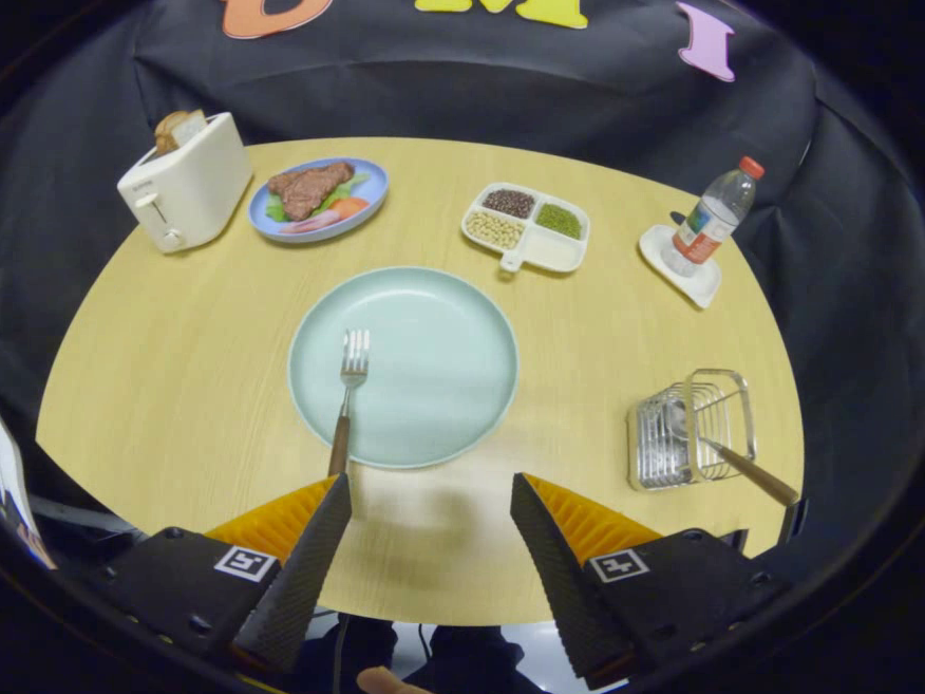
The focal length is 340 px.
Q: Need the farther of the white coaster @ (680, 263) and the white toaster @ (186, 187) from the camera. Reply in plain English.
A: Between the white coaster @ (680, 263) and the white toaster @ (186, 187), the more distant from the lens is the white coaster.
Q: Quick check: width of the plate @ (435, 371)? Answer in millimeters. Reply in plain English.
A: The real width of the plate @ (435, 371) is roughly 209 millimeters.
Q: If I drew a straight line from the plate @ (435, 371) to the wooden table @ (183, 371), how long would it be? Answer in millimeters. Reply in plain English.
A: The plate @ (435, 371) and the wooden table @ (183, 371) are 283 millimeters apart.
Q: Say how far the white toaster @ (186, 187) is from the white coaster @ (680, 263). Answer in millimeters. Reply in plain English.
A: The estimated distance from the white coaster @ (680, 263) to the white toaster @ (186, 187) is 657 millimeters.
